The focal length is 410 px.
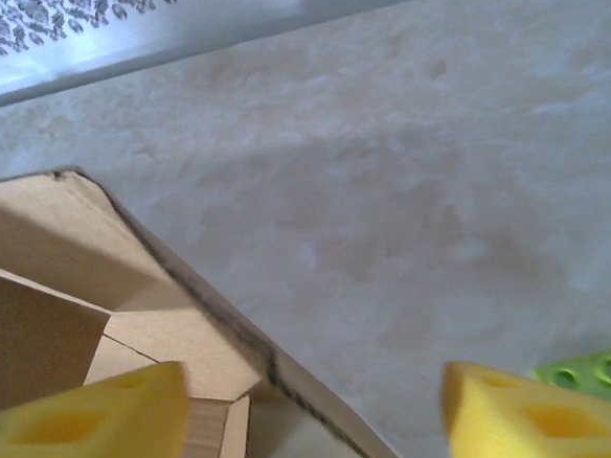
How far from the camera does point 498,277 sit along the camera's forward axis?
0.18 m

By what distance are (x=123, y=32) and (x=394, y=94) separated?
0.991ft

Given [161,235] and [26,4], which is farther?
[26,4]

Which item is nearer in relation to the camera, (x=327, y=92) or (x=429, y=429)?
(x=429, y=429)

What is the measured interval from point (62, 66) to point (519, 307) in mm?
514

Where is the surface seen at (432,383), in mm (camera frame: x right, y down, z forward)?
(52, 63, 167)

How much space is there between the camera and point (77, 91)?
0.43 m

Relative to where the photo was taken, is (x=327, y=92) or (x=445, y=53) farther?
(x=327, y=92)

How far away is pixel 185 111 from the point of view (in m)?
0.34

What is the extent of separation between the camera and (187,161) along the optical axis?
30.2 cm

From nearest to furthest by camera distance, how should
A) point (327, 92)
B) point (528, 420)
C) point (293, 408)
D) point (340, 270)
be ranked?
point (528, 420) → point (293, 408) → point (340, 270) → point (327, 92)

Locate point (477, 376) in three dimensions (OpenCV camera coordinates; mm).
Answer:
(34, 29, 80)

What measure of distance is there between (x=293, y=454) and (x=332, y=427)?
0.064 ft

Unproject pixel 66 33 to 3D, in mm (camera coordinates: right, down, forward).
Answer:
(-247, -202, 425)

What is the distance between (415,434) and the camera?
16.0 centimetres

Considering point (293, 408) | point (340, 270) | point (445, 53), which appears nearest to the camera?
point (293, 408)

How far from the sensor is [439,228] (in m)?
0.20

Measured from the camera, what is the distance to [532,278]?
17.3cm

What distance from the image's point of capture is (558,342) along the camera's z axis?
0.16m

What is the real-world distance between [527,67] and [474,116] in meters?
0.04

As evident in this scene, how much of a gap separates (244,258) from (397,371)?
106 mm

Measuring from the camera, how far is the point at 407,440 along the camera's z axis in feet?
0.53

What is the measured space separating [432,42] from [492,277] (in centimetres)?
17.3
